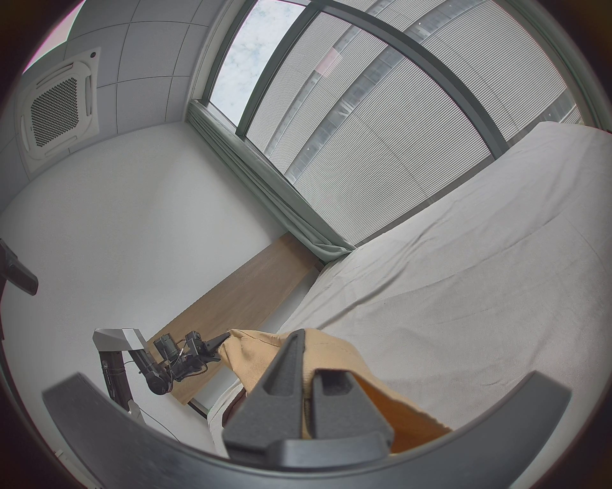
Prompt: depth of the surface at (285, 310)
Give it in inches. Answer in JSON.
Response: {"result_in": 47.6}

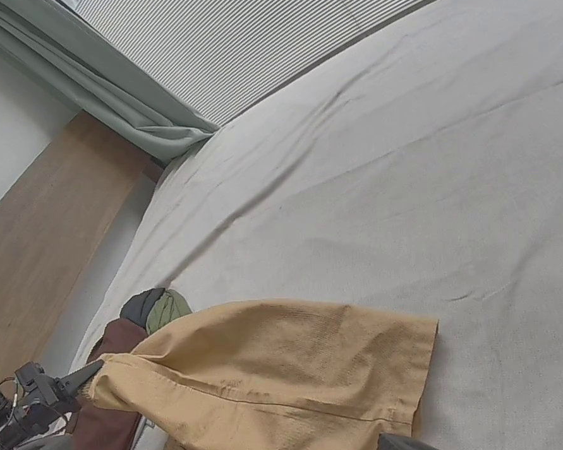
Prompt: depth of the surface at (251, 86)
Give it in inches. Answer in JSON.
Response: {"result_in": 51.1}

